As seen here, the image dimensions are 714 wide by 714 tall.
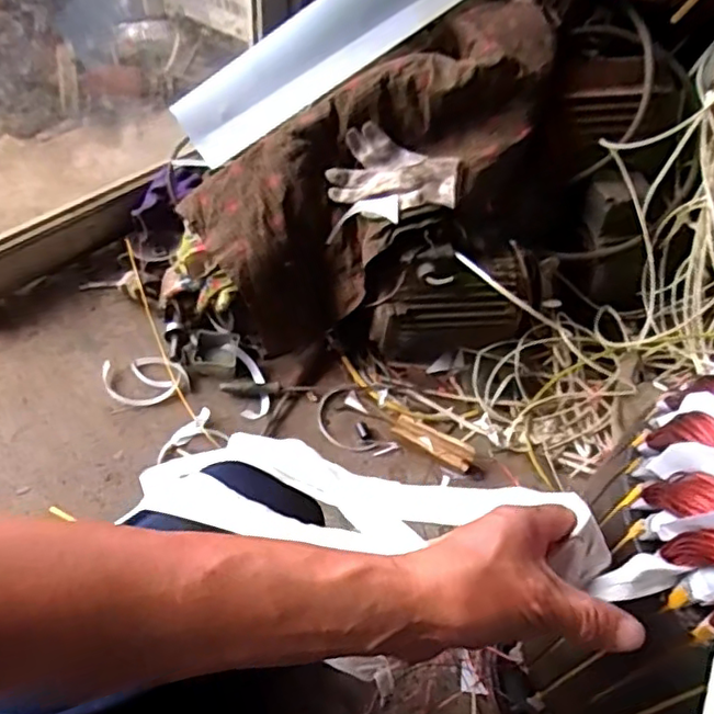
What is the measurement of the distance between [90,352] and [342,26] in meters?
0.668

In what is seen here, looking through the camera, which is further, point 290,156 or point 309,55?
point 309,55

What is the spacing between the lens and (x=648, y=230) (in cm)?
115.2

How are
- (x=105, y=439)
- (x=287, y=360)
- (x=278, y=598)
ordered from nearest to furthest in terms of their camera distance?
(x=278, y=598) → (x=105, y=439) → (x=287, y=360)

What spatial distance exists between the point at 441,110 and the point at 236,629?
916 mm

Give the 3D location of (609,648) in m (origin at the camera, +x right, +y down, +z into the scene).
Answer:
(0.123, 0.145, 0.322)

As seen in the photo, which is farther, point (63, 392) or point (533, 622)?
point (63, 392)

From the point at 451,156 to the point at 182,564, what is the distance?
865mm

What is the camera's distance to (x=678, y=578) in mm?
353

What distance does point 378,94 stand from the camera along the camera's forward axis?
1.045 meters

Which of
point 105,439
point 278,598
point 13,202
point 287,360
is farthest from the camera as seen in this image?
point 13,202

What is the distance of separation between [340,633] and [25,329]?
3.426 feet

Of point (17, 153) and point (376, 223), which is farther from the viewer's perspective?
point (17, 153)

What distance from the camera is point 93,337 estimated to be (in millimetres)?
1149

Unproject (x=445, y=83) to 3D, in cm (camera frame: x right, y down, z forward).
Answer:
(11.8, -37.1, 101.6)

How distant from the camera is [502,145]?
1061 mm

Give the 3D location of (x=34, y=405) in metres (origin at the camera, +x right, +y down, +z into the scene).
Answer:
(-0.525, 0.081, 1.041)

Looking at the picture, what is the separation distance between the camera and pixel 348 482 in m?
0.493

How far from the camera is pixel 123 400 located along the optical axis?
106.4 cm

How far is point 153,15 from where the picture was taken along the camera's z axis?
1604mm

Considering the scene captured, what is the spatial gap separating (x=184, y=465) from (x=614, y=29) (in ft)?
3.386

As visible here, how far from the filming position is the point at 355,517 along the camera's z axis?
0.458 m

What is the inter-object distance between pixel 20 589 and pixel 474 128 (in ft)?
3.138
